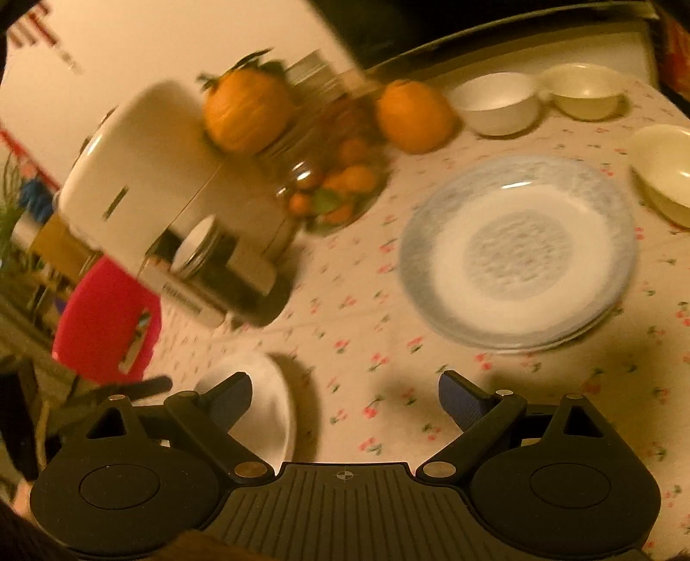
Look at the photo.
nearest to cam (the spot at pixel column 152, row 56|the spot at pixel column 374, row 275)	spot at pixel column 374, row 275
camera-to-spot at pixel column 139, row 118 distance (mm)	253
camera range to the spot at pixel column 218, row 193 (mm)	332
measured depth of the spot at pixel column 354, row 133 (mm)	352
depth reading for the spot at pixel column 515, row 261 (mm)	201
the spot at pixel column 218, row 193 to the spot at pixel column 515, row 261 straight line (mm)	307
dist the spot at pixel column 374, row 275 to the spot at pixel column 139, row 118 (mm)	306
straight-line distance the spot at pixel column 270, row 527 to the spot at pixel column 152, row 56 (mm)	673
